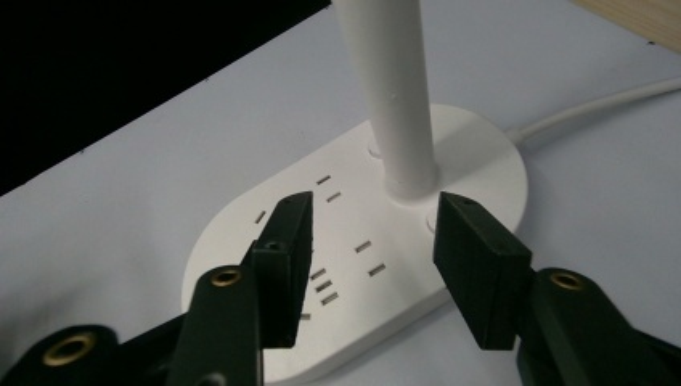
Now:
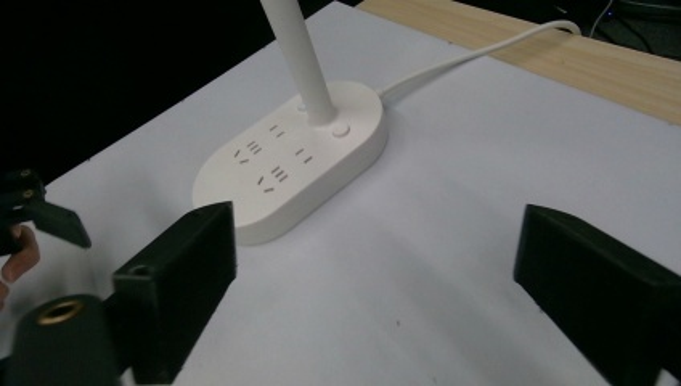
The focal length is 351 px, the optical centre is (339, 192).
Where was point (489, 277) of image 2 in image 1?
out of view
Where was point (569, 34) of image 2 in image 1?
out of view
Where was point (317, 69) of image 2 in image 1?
[424, 122]
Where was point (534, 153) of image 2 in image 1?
out of view
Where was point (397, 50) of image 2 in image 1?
[545, 44]
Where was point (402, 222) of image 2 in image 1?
out of view
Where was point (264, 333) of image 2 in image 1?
out of view
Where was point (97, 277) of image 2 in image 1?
hidden
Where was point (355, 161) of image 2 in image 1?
hidden
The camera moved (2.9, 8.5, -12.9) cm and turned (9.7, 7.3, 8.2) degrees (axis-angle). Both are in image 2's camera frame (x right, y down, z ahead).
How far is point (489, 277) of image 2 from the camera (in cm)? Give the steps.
In image 1: out of view, so can't triangulate
Estimated depth ≈ 21.9 cm
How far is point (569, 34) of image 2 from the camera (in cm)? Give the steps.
In image 1: out of view, so can't triangulate
Estimated depth ≈ 34.4 cm
